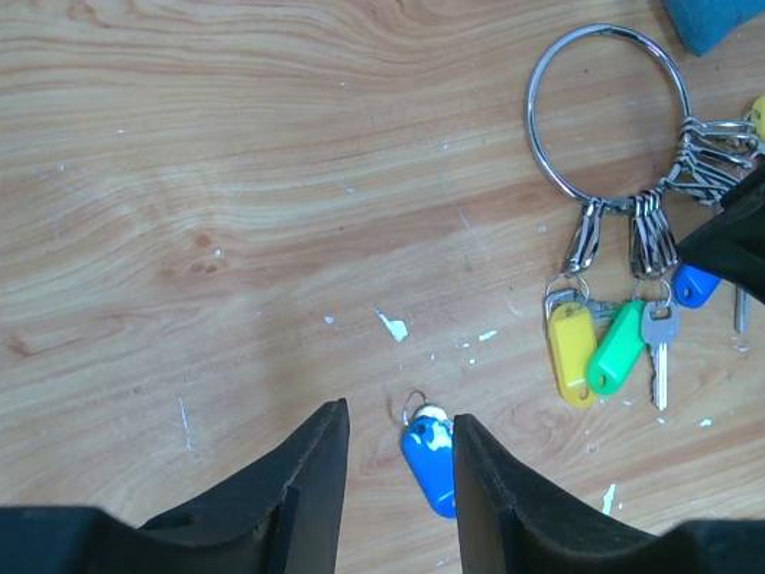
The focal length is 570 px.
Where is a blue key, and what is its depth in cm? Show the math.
Pixel: (427, 437)
Edges: (426, 407), (429, 503)
Size in the image = √((429 − 426)² + (503 − 407)²) = 96 px
Real size ≈ 4.3 cm
Distance = focal length × real size / size in the image = 570 × 4.3 / 96 = 25.5 cm
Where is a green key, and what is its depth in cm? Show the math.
Pixel: (613, 360)
Edges: (595, 392), (643, 311)
Size in the image = √((643 − 595)² + (392 − 311)²) = 94 px
Real size ≈ 4.4 cm
Distance = focal length × real size / size in the image = 570 × 4.4 / 94 = 26.7 cm
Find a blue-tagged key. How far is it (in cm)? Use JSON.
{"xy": [694, 285], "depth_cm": 27.0}
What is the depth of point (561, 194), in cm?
25.5
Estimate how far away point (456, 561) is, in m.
0.255
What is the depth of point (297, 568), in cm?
8.1
